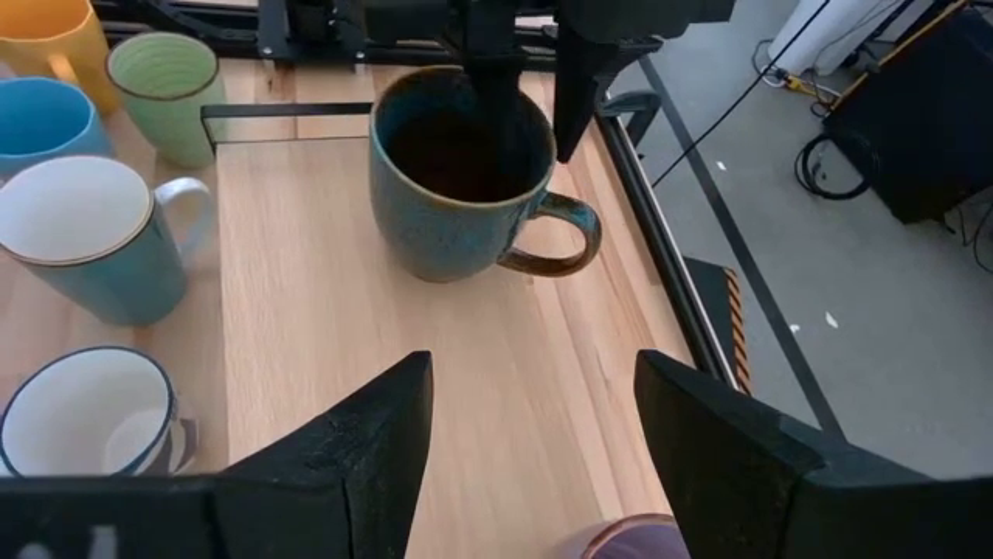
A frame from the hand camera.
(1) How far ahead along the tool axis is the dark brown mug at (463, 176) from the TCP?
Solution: Around 21.0 centimeters
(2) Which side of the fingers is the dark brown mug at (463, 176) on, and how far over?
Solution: 3.0 centimeters left
